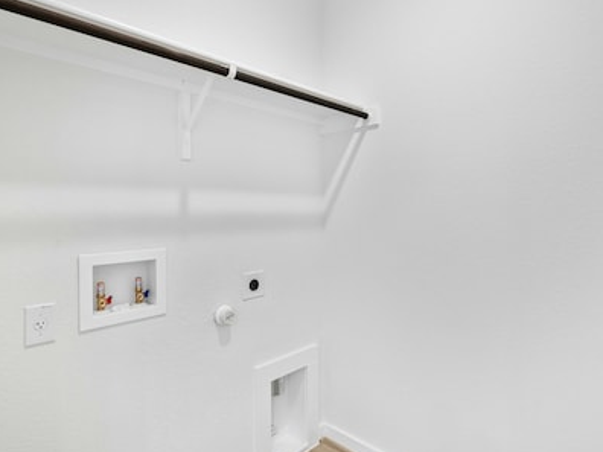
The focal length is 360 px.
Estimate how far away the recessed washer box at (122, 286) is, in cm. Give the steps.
Endpoints: (77, 289), (166, 289)
Real span ≈ 29.3 cm
Span in pixels = 166 - 77 = 89 px
Distance from the camera = focal length · real span / span in pixels = 360 · 29.3 / 89 = 118.5 cm
